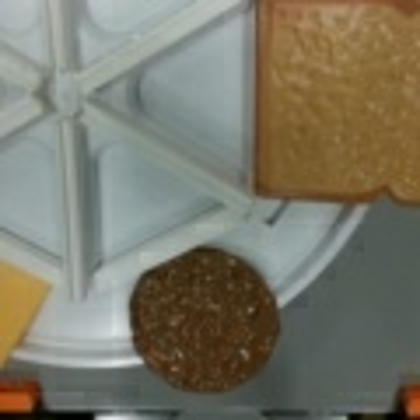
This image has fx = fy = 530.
Q: Edge to edge, how wide is the patty? Use centimetres. Format: JSON
A: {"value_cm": 7.0}
Q: Work out which of the patty and the toast is closer to the camera. Format: JSON
A: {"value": "toast"}
